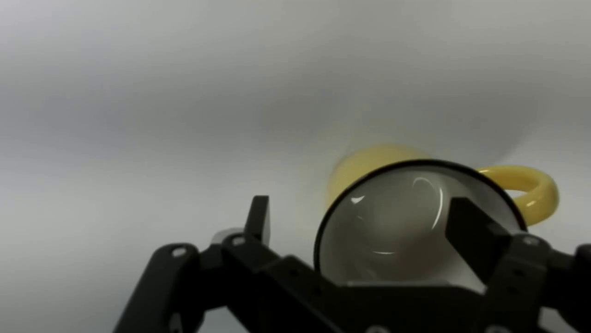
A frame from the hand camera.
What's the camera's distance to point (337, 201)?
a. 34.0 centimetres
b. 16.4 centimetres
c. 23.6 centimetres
b
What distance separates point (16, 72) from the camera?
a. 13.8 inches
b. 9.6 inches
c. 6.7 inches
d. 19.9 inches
b
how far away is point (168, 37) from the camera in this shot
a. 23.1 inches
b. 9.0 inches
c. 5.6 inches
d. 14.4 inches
b
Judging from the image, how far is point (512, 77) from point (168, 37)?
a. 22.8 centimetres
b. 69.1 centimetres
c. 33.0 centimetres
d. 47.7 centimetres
a
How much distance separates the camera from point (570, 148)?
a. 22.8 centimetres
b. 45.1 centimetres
a
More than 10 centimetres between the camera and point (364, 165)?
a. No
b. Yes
b
